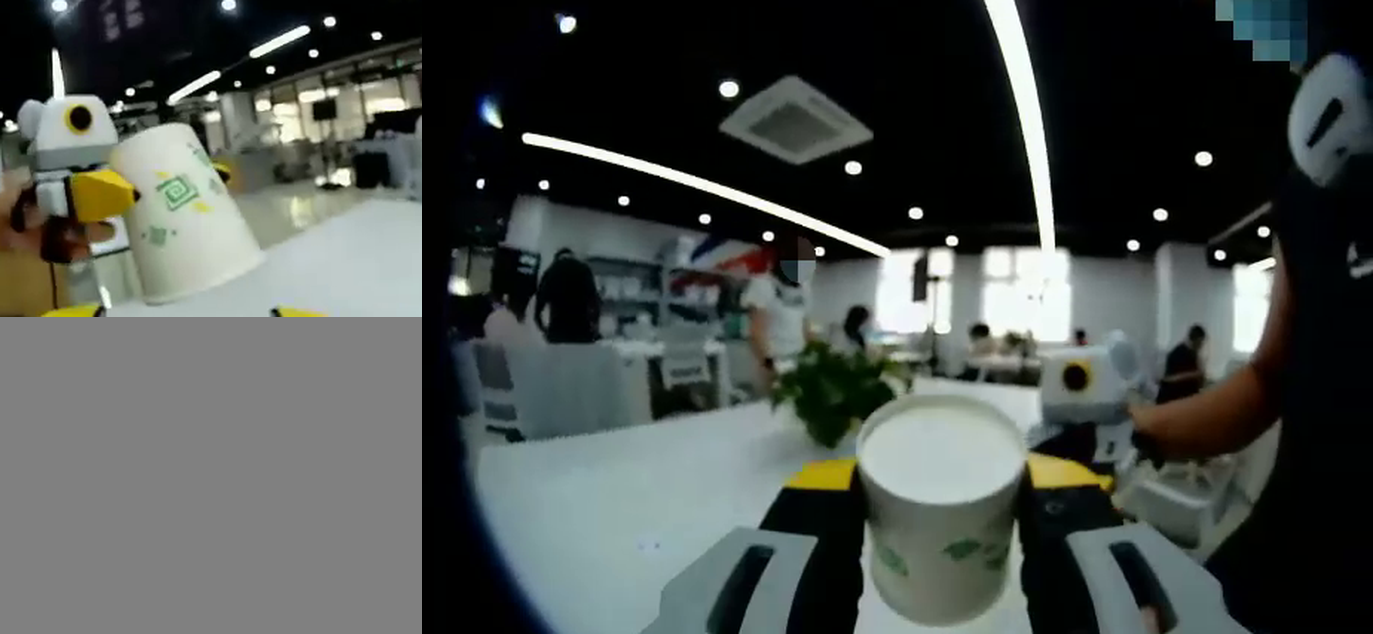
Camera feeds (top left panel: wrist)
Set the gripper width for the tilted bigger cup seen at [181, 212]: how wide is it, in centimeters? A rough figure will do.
5 cm.
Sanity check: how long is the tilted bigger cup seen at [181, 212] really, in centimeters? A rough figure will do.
8 cm.
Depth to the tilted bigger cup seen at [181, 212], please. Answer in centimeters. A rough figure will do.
14 cm.
